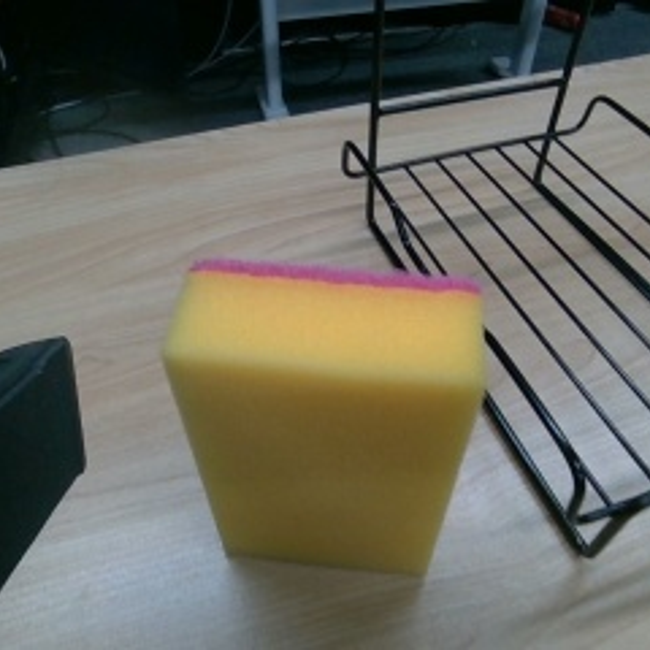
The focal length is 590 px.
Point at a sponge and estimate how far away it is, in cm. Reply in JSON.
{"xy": [326, 358], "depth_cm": 12.4}
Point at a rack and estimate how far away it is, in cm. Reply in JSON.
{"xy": [510, 215], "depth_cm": 32.7}
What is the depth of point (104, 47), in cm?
150.8
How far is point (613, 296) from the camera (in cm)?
28.4
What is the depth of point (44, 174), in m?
0.361
